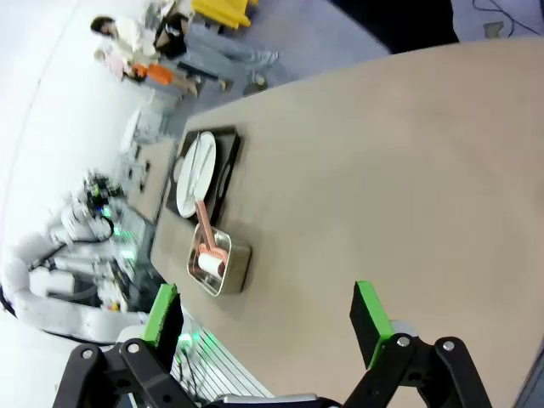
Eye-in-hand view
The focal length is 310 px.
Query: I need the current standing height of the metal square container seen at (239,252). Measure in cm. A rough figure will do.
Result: ~6 cm
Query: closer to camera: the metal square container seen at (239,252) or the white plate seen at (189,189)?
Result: the metal square container
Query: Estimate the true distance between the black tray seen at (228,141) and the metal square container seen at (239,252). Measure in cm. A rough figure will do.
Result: ~34 cm
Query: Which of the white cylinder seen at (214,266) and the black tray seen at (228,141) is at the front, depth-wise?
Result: the white cylinder
